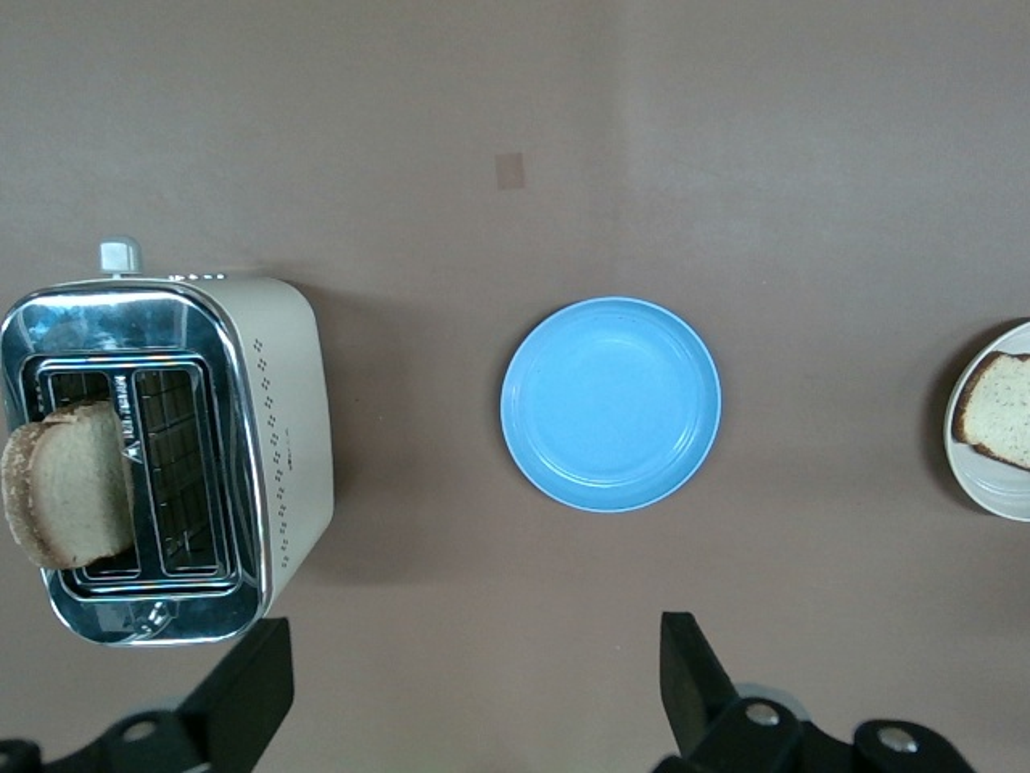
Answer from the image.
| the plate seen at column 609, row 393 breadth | 7.8 in |
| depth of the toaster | 15.1 in |
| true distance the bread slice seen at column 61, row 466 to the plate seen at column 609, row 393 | 16.3 in |
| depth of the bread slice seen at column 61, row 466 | 14.7 in |
